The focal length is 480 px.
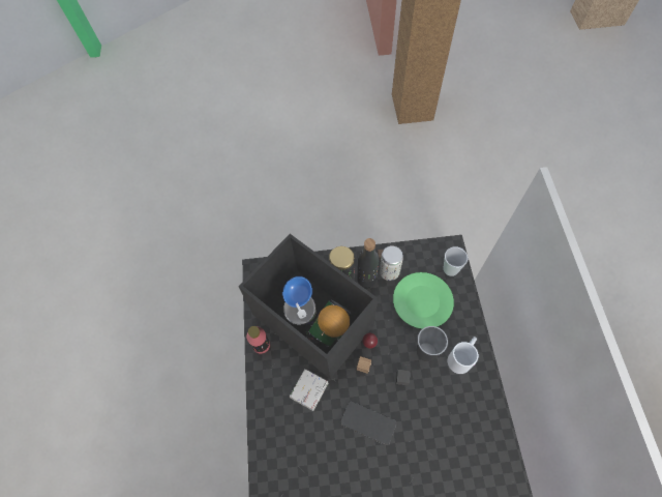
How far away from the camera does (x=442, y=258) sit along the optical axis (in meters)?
1.500

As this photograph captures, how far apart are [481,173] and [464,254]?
46.93 inches

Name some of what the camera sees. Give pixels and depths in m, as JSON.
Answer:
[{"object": "bowl", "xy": [297, 291], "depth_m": 1.318}, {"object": "mug", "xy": [463, 356], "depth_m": 1.352}, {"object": "bottle", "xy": [367, 264], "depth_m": 1.331}]

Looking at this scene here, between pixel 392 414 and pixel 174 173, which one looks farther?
pixel 174 173

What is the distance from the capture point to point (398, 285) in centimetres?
144.6

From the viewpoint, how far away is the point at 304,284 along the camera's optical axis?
1312mm

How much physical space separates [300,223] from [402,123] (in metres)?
0.825

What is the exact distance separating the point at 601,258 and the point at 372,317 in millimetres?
1479

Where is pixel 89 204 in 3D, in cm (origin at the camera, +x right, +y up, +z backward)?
(-123.1, 22.4, -246.0)

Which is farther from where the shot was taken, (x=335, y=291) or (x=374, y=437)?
(x=335, y=291)

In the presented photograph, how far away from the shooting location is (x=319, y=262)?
1.291 metres

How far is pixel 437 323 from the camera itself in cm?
138.8

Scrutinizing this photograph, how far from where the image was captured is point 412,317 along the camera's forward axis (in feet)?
4.607

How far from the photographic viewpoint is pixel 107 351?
2.103 metres

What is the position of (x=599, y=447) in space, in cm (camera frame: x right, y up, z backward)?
(63.6, -47.2, -112.9)

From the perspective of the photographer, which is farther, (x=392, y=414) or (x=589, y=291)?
(x=392, y=414)

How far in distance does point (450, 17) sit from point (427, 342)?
146.2 centimetres

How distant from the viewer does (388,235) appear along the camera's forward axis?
7.616 feet
